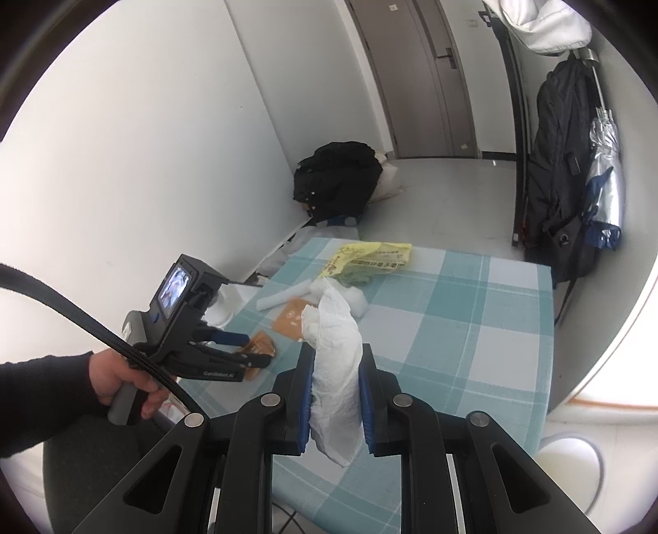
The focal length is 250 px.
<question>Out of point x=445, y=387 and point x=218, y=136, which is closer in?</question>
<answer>Point x=445, y=387</answer>
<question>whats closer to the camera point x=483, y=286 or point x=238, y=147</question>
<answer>Point x=483, y=286</answer>
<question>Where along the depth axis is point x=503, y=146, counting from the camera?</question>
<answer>164.2 cm</answer>
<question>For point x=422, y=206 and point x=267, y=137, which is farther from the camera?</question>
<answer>Point x=422, y=206</answer>
